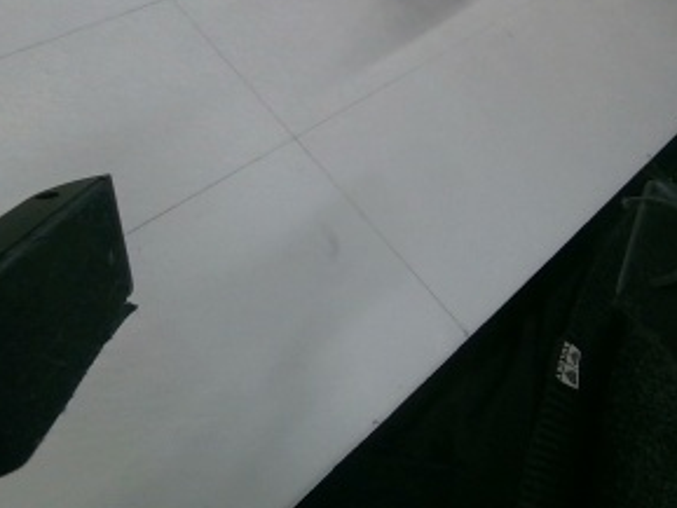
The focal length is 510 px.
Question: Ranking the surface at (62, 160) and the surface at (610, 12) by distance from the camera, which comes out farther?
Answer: surface at (610, 12)

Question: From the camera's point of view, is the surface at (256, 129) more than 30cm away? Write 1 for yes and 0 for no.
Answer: 0

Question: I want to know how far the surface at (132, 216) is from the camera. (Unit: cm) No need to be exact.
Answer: 18

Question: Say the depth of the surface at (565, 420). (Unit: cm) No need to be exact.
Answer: 25

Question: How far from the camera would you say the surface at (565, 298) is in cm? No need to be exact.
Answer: 27

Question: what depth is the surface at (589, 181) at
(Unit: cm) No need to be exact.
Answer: 24

